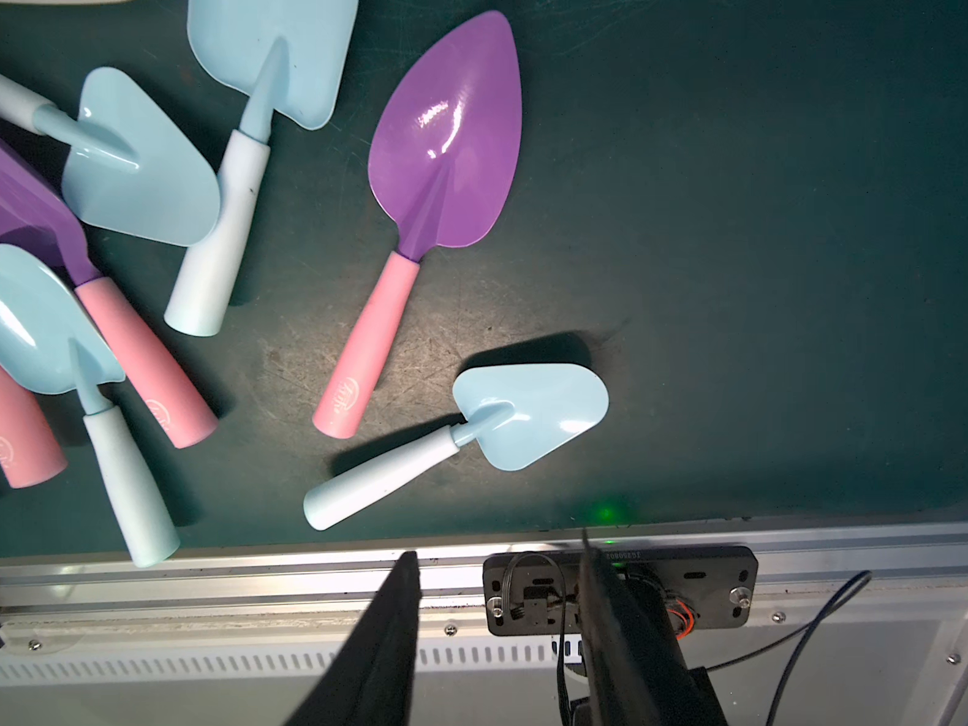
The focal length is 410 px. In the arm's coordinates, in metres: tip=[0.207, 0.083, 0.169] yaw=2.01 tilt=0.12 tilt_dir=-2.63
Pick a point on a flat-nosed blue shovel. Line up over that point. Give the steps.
Flat-nosed blue shovel: at (531, 414)
Spot straight below the gripper: (498, 338)
Error right in the picture ≈ 0.021 m
Error up in the picture ≈ -0.041 m
Picture right, in the arm's axes = (cos(yaw), sin(yaw)) = (cos(2.01), sin(2.01)) = (-0.425, 0.905)
Picture up, in the arm's axes = (-sin(yaw), cos(yaw)) = (-0.905, -0.425)
Move = error right × picture right + error up × picture up = 0.021 × (-0.425, 0.905) + (-0.041) × (-0.905, -0.425) = (0.028, 0.036) m
New position = tip + move = (0.207, 0.083) + (0.028, 0.036) = (0.235, 0.119) m
Distance to move = √(0.028² + 0.036²) = 0.046 m
Lined up before moving (within 0.02 m)? 0.046 ≥ 0.02, so no
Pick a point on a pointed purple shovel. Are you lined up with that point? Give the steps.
Pointed purple shovel: at (446, 147)
Spot straight below the gripper: (498, 338)
Error right in the picture ≈ -0.027 m
Error up in the picture ≈ 0.099 m
Picture right, in the arm's axes = (cos(yaw), sin(yaw)) = (cos(2.01), sin(2.01)) = (-0.425, 0.905)
Picture up, in the arm's axes = (-sin(yaw), cos(yaw)) = (-0.905, -0.425)
Move = error right × picture right + error up × picture up = -0.027 × (-0.425, 0.905) + 0.099 × (-0.905, -0.425) = (-0.078, -0.067) m
New position = tip + move = (0.207, 0.083) + (-0.078, -0.067) = (0.129, 0.016) m
Distance to move = √((-0.078)² + (-0.067)²) = 0.103 m
Lined up (within 0.02 m)? 0.103 ≥ 0.02, so no
